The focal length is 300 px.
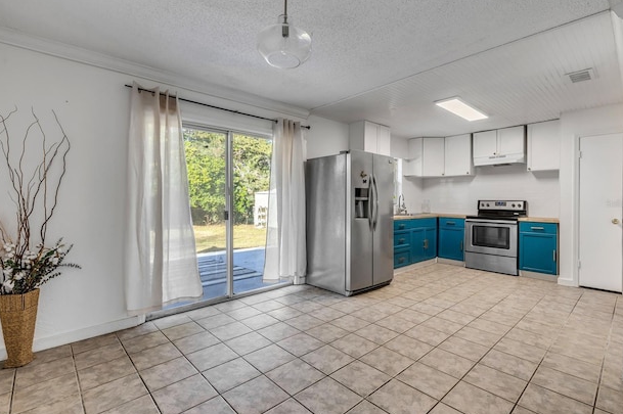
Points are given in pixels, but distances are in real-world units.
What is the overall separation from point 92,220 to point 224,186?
4.34 ft

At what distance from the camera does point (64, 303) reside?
2.54 metres

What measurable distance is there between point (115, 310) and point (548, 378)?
3432mm

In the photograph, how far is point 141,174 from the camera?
2767mm

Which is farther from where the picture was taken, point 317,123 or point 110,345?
point 317,123

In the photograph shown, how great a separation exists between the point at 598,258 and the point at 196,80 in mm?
5306

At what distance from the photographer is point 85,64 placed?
103 inches

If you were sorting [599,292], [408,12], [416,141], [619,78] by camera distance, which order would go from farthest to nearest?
[416,141] → [599,292] → [619,78] → [408,12]

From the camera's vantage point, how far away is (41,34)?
2.32m

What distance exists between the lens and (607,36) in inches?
87.4

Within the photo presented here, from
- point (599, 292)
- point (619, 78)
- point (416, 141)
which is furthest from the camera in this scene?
point (416, 141)

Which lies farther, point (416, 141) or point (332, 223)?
point (416, 141)

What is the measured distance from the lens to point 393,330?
274 cm

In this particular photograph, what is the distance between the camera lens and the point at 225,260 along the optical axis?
3.60m

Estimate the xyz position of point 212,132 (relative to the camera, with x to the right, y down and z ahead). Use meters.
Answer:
(-1.13, -0.86, 3.48)

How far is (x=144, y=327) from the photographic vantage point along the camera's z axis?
9.42 ft

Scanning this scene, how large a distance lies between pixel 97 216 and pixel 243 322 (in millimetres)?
1628

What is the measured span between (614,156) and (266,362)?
4.66m

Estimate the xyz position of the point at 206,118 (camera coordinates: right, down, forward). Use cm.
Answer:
(-115, -98, 333)

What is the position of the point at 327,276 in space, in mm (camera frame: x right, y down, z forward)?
(214, 903, 3962)

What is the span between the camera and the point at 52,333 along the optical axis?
8.15 ft

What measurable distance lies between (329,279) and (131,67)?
10.3 feet

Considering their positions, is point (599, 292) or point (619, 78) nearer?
point (619, 78)
